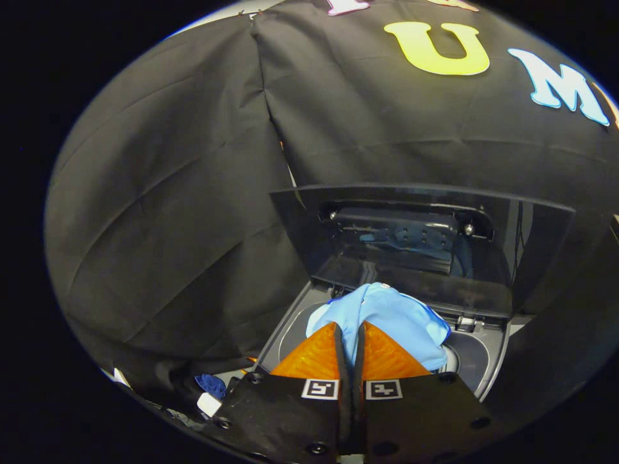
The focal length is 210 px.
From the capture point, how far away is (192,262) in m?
0.63

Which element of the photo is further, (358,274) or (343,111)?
(343,111)

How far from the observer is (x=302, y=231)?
307 mm

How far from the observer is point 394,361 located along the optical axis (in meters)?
0.07

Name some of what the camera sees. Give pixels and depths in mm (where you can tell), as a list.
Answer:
- washing machine lid (413, 225): 182 mm
- light blue garment (397, 316)
- black cloth wall (181, 212): 569 mm

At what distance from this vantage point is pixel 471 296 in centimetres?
20.4

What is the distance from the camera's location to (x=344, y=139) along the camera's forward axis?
63.2cm

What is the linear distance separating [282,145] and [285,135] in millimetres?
46

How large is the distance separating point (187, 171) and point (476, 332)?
31.45 inches

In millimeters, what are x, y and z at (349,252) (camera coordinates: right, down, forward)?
(55, 33, 284)

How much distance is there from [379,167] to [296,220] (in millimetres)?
483

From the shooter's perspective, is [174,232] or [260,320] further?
[260,320]

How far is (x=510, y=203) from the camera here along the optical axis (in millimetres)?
115

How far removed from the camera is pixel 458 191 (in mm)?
141

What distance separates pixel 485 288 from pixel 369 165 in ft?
1.91

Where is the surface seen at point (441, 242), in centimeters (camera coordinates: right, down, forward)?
(12.6, 1.1, 17.5)

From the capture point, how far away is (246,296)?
0.79 m

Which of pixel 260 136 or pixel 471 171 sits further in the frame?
pixel 260 136
